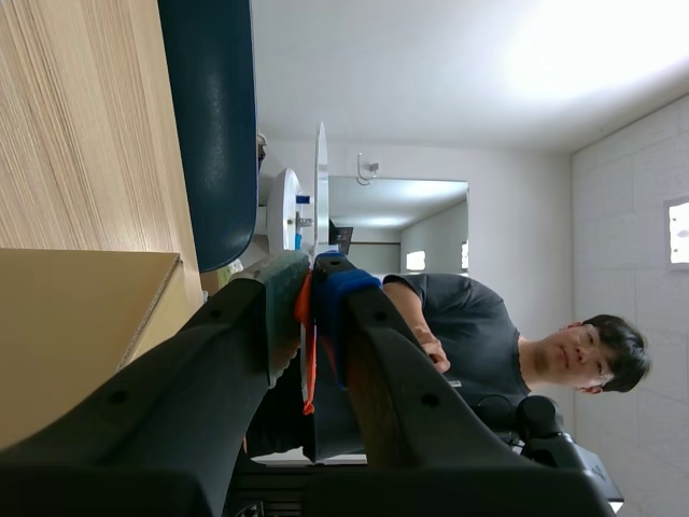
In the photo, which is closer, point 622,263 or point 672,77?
point 672,77

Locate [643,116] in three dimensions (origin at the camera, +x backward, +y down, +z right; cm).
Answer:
(-204.0, -68.3, 143.2)

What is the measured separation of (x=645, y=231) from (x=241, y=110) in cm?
214.0

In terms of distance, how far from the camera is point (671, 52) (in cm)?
152.5

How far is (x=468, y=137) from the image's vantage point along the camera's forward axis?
7.967 ft

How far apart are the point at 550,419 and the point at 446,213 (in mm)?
2070

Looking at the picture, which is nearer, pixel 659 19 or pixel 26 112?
pixel 26 112

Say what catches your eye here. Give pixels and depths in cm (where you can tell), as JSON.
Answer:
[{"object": "person", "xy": [474, 324], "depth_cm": 106.0}, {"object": "disc", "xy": [321, 183]}]

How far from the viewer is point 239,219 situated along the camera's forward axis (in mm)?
597

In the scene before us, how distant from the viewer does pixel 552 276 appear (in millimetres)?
2554

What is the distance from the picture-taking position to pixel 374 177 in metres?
2.572

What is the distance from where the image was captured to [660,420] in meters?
1.909

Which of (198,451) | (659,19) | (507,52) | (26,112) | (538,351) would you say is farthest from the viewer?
(507,52)

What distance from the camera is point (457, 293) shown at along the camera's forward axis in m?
1.070

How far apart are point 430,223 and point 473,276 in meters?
0.692

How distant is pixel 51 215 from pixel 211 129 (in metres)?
0.298

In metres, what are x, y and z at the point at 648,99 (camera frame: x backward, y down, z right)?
(-1.881, -0.708, 1.345)

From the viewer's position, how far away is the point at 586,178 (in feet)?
8.039
